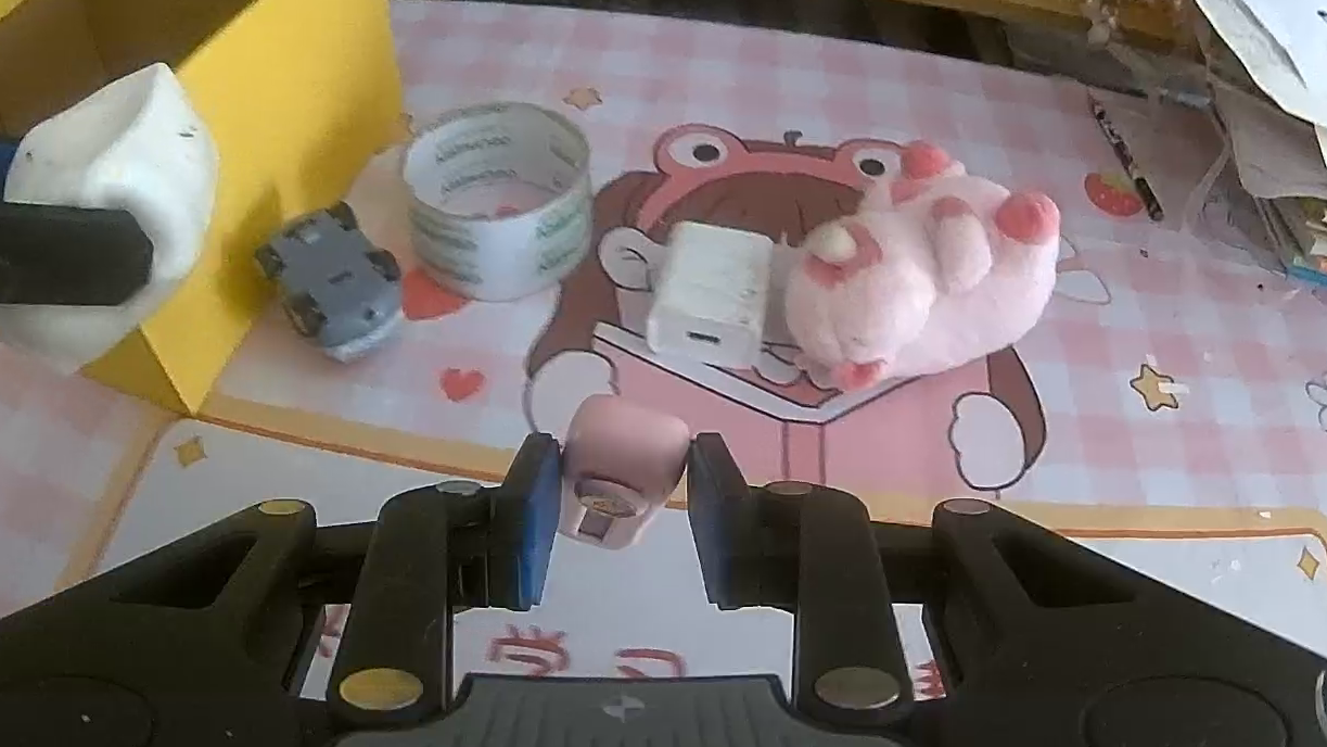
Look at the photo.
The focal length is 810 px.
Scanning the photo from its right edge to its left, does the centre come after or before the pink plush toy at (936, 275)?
After
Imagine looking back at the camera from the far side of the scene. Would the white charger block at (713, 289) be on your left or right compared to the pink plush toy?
Right
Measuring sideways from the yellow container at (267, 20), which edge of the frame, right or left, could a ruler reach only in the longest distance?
Right
